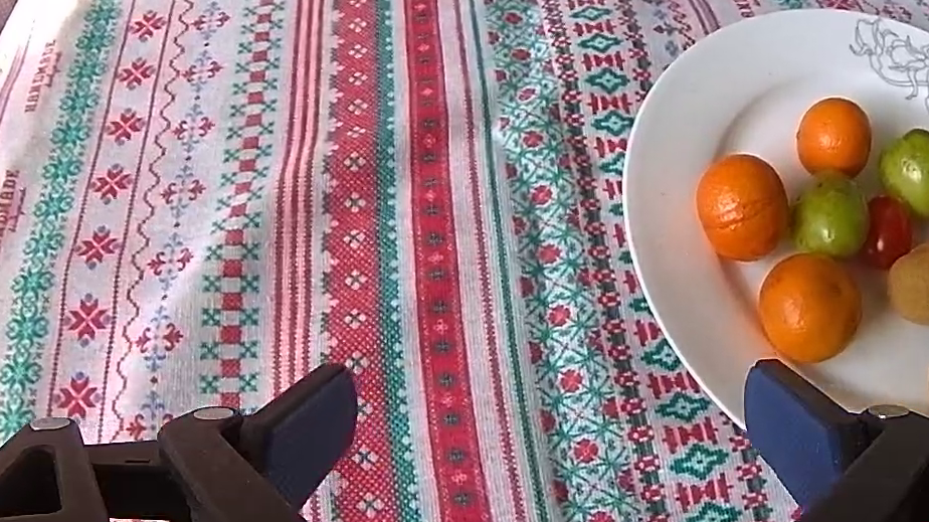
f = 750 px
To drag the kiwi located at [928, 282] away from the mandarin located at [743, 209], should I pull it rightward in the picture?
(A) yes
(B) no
A
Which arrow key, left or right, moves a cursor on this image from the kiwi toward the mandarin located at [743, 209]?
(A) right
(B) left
B
